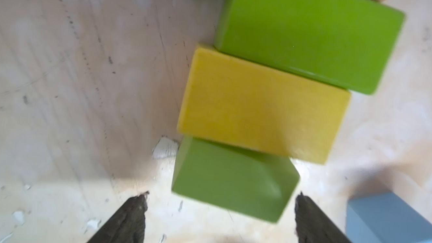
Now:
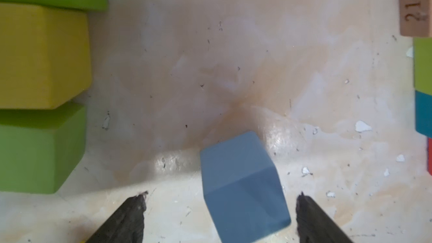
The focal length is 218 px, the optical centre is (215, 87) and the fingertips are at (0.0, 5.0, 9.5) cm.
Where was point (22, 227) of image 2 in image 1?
[189, 234]
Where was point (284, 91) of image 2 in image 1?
[427, 165]
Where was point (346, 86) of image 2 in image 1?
out of view
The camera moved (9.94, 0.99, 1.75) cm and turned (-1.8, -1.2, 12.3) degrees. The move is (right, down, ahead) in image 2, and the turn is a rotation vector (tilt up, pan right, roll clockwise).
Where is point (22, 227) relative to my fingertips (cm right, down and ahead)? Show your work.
In image 1: (189, 234)
Lens distortion: small
With the camera's turn undone = (189, 234) rotated by (1.8, 1.2, -12.3) degrees = (225, 226)
Shift in x = 225 - 22 = 203 px
Pixels from centre = 225 - 215 = 10 px
Depth = (focal length * move right - pixels from centre * move ahead) / shift = (218 * 9.94 - 10 * 1.75) / 203 = (2166.92 - 17.5) / 203 = 2149.42 / 203 = 10.6 cm
Right of the camera: about -9.4 cm
Down from the camera: about 6.4 cm
Offset = (right, down, depth) - fingertips = (-9.4, 6.4, 10.6) - (0.0, 5.0, 9.5) = (-9.4, 1.4, 1.1) cm
Is that point where the fingertips would close? no
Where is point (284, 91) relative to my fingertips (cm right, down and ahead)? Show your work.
In image 1: (427, 165)
Lens distortion: small
With the camera's turn undone = (427, 165) rotated by (1.8, 1.2, -12.3) degrees = (446, 111)
Shift in x = 446 - 284 = 162 px
Pixels from centre = 446 - 215 = 231 px
Depth = (focal length * move right - pixels from centre * move ahead) / shift = (218 * 9.94 - 231 * 1.75) / 162 = (2166.92 - 404.25) / 162 = 1762.67 / 162 = 10.9 cm
Right of the camera = (x - centre x) * depth / focal length = (284 - 215) * 10.9 / 218 = 3.5 cm
Down from the camera = (y - centre y) * depth / focal length = (91 - 87) * 10.9 / 218 = 0.2 cm
Offset = (right, down, depth) - fingertips = (3.5, 0.2, 10.9) - (0.0, 5.0, 9.5) = (3.5, -4.8, 1.4) cm
Is that point where the fingertips would close? no
